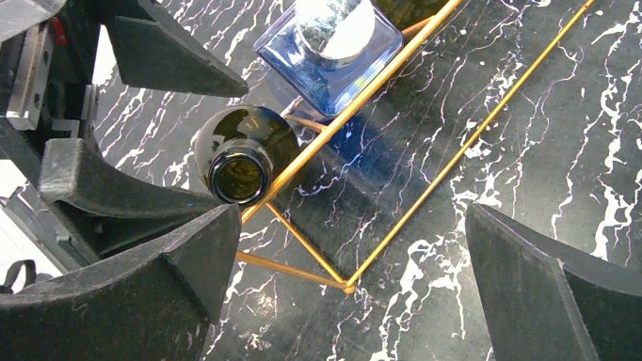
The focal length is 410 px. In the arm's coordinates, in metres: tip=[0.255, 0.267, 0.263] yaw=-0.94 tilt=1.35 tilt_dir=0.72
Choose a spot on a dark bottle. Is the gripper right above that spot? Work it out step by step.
Dark bottle: at (247, 143)
Spot straight below the gripper: (440, 297)
Error right in the picture ~ -0.054 m
Error up in the picture ~ 0.045 m
Picture right, in the arm's axes = (cos(yaw), sin(yaw)) = (cos(-0.94), sin(-0.94)) = (0.590, -0.808)
Picture up, in the arm's axes = (-sin(yaw), cos(yaw)) = (0.808, 0.590)
Move = error right * picture right + error up * picture up = -0.054 * (0.590, -0.808) + 0.045 * (0.808, 0.590) = (0.005, 0.070) m
Target = tip + move = (0.255, 0.267) + (0.005, 0.070) = (0.260, 0.337) m
Length of the move = sqrt(0.005**2 + 0.070**2) = 0.070 m
Lined up (within 0.02 m)? 0.070 >= 0.02, so no
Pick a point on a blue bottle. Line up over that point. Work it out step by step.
Blue bottle: at (330, 42)
Spot straight below the gripper: (440, 297)
Error right in the picture ~ 0.000 m
Error up in the picture ~ 0.071 m
Picture right, in the arm's axes = (cos(yaw), sin(yaw)) = (cos(-0.94), sin(-0.94)) = (0.590, -0.808)
Picture up, in the arm's axes = (-sin(yaw), cos(yaw)) = (0.808, 0.590)
Move = error right * picture right + error up * picture up = 0.000 * (0.590, -0.808) + 0.071 * (0.808, 0.590) = (0.057, 0.042) m
Target = tip + move = (0.255, 0.267) + (0.057, 0.042) = (0.312, 0.309) m
Length of the move = sqrt(0.057**2 + 0.042**2) = 0.071 m
Lined up before moving (within 0.02 m)? 0.071 >= 0.02, so no
